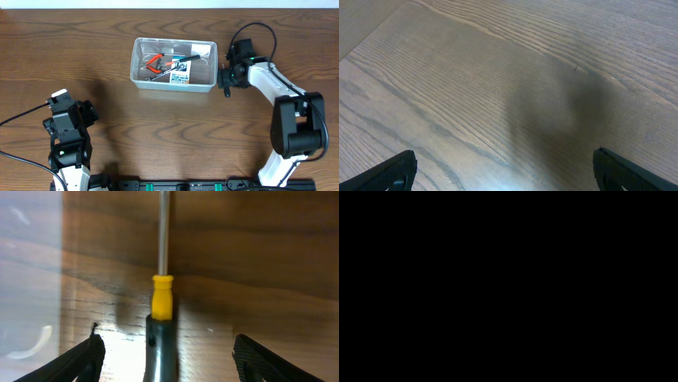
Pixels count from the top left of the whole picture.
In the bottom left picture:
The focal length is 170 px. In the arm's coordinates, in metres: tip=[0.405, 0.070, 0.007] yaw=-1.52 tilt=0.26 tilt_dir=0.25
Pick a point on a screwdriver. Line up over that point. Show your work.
Screwdriver: pixel (161, 305)
Going straight down, the gripper lands at: (167, 347)
Offset right in the image: about -0.004 m
Offset up in the image: about 0.023 m
Image right, in the arm's axes = (cos(yaw), sin(yaw)) = (cos(-1.52), sin(-1.52)) = (0.051, -0.999)
Image up, in the arm's axes = (-sin(yaw), cos(yaw)) = (0.999, 0.051)
Move = offset right * image right + offset up * image up = -0.004 * (0.051, -0.999) + 0.023 * (0.999, 0.051) = (0.023, 0.005) m
New position = tip + move = (0.405, 0.070) + (0.023, 0.005) = (0.428, 0.075) m
Distance to move = sqrt(0.023^2 + 0.005^2) = 0.024 m
Lined up before the move (within 0.02 m)? 0.024 >= 0.02, so no
